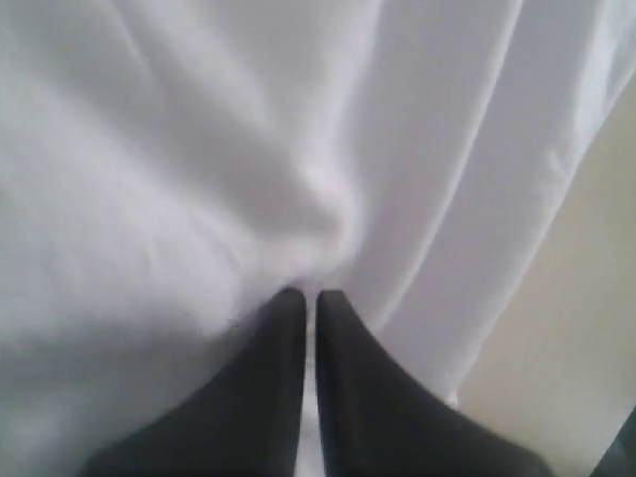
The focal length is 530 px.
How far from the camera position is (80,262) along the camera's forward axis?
10.2cm

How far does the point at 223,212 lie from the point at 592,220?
0.18 m

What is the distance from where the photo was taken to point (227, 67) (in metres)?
0.11

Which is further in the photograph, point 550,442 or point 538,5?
point 550,442

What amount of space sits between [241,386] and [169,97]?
0.06 metres

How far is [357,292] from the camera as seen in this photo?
0.16 metres

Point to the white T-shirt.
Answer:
(195,144)

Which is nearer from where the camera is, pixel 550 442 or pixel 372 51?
pixel 372 51

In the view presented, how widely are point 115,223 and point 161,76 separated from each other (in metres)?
0.03

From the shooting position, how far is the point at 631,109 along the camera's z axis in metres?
0.23

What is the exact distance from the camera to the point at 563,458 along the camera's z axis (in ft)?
0.90

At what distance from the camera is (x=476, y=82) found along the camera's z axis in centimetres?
15.8

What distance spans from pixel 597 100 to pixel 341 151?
0.403ft

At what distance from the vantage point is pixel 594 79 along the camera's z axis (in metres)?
0.20

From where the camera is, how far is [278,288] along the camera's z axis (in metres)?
0.14

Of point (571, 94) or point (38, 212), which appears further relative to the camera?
point (571, 94)

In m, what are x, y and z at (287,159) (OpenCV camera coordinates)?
(-0.007, -0.018, 0.123)

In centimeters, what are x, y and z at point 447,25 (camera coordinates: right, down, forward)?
(3.6, -6.0, 14.6)
